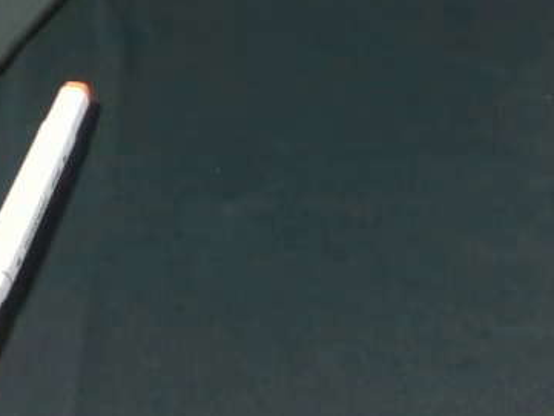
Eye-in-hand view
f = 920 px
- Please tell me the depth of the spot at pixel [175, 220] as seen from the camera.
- 43.2 centimeters
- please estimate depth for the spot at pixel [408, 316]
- 40.0 centimeters
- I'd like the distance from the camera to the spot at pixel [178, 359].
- 39.0 centimeters
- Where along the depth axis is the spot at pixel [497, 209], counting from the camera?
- 43.3 centimeters
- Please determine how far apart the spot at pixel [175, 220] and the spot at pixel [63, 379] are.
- 8.9 centimeters
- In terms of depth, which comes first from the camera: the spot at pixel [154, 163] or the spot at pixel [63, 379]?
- the spot at pixel [63, 379]
